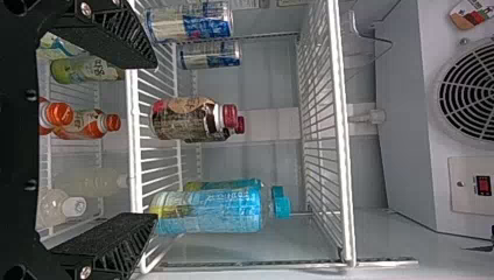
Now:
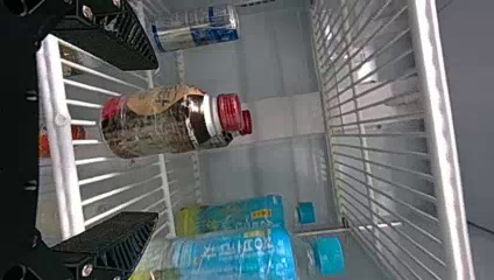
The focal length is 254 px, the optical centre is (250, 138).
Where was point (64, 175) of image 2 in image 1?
[134, 143]
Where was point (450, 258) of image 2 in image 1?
[341, 203]
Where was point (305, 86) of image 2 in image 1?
[289, 102]
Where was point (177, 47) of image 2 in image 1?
[195, 67]
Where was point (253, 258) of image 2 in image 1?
[236, 201]
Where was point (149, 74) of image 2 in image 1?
[175, 84]
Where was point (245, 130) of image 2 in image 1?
[239, 129]
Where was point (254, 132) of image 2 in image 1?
[246, 133]
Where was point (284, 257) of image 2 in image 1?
[255, 202]
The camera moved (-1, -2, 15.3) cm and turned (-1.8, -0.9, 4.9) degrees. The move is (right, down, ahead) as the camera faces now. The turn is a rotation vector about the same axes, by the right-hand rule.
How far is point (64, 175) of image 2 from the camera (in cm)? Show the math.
Same point in image 1: (134, 143)
Lens distortion: small
Corrected for the turn = (134, 143) rotated by (1.8, 0.9, -4.9) degrees = (139, 145)
Shift in x = 139 − 64 = 75 px
Pixels from centre = 139 − 250 = -111 px
Depth = (focal length × move right − pixels from centre × move ahead) / shift = (254 × (-1) − (-111) × 15.3) / 75 = (-254 − (-1698.3)) / 75 = 1444.3 / 75 = 19.3 cm
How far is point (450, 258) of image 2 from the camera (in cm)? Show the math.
Same point in image 1: (341, 203)
Lens distortion: small
Corrected for the turn = (341, 203) rotated by (1.8, 0.9, -4.9) degrees = (350, 187)
Shift in x = 350 − 450 = -100 px
Pixels from centre = 350 − 250 = 100 px
Depth = (focal length × move right − pixels from centre × move ahead) / shift = (254 × (-1) − 100 × 15.3) / (-100) = (-254 − 1530) / (-100) = -1784 / (-100) = 17.8 cm
